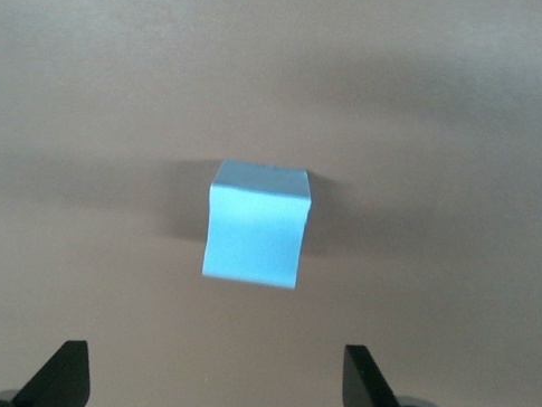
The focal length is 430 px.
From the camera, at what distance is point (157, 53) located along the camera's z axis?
28.3 cm

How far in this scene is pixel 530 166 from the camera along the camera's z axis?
1.019 ft

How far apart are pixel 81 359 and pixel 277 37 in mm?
223

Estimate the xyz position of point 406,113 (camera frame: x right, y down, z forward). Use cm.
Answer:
(9.1, -6.1, 29.8)

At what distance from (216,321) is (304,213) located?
147 millimetres

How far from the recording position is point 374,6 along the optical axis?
0.275 m

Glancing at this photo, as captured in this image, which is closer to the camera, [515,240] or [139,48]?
[139,48]

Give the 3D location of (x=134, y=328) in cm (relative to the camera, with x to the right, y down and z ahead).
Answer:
(-11.5, 10.5, 35.6)

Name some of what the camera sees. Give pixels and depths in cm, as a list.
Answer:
- blue block (258, 225): 26.1 cm

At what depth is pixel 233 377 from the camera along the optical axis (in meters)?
0.373

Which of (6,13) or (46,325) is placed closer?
(6,13)

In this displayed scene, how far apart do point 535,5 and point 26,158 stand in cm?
35.5

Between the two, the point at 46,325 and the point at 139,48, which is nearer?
the point at 139,48

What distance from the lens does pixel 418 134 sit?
303mm

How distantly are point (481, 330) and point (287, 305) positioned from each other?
0.157 metres

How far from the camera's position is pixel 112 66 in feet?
0.937

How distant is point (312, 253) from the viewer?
0.333 meters

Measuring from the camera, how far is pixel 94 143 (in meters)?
0.303
